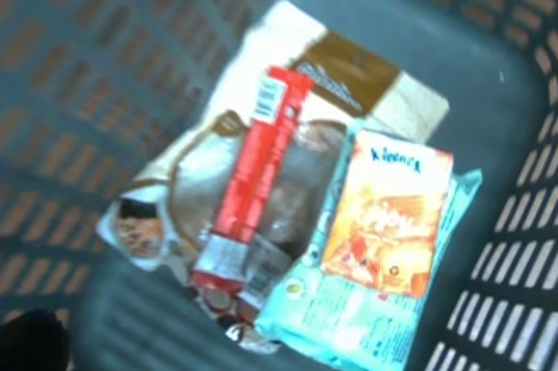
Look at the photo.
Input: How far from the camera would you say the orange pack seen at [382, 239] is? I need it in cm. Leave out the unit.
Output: 27.1
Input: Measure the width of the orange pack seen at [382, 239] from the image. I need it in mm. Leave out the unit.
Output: 50
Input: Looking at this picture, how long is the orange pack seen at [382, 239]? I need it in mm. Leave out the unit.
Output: 75
